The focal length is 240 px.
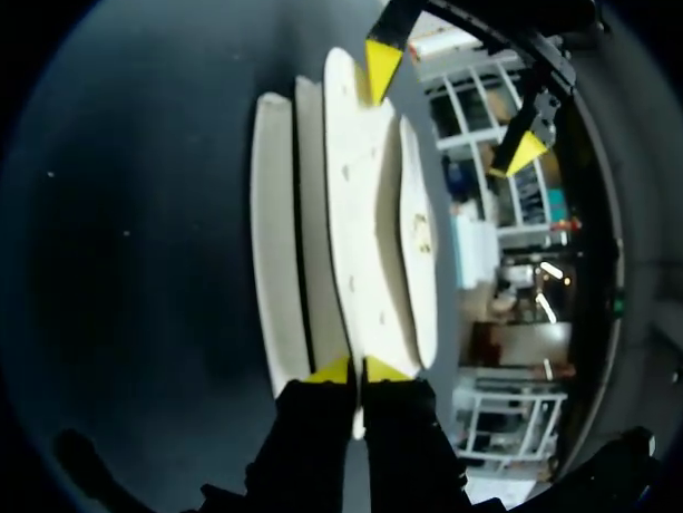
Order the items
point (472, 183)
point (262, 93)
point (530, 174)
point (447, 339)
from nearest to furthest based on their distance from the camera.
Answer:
point (262, 93), point (447, 339), point (530, 174), point (472, 183)

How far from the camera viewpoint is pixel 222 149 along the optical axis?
10.7cm

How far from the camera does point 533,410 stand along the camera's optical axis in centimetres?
191.3

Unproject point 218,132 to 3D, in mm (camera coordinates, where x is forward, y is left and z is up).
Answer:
(105, 68, 68)

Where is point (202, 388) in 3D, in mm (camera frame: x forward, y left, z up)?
(86, 68, -61)

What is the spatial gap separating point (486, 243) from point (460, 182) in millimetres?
1463

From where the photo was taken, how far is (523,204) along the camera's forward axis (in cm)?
195.9

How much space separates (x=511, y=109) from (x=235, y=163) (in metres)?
3.517

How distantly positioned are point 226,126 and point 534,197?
110.77 inches

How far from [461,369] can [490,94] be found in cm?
382.9

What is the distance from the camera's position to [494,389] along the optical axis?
2.277m

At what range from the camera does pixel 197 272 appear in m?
0.095

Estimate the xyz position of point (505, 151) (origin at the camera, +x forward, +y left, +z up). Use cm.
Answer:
(11.8, -10.6, 7.2)

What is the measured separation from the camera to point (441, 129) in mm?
3095

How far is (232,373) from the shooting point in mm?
100

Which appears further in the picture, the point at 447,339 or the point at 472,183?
the point at 472,183

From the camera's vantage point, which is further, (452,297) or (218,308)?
(452,297)

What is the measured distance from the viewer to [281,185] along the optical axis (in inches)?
5.33

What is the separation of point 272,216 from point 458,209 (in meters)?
2.417

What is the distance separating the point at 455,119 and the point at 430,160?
142.00 inches

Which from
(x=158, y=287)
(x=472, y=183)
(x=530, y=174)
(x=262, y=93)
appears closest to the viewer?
(x=158, y=287)

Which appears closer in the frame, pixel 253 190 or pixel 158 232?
pixel 158 232

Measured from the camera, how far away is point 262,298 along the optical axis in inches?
4.75
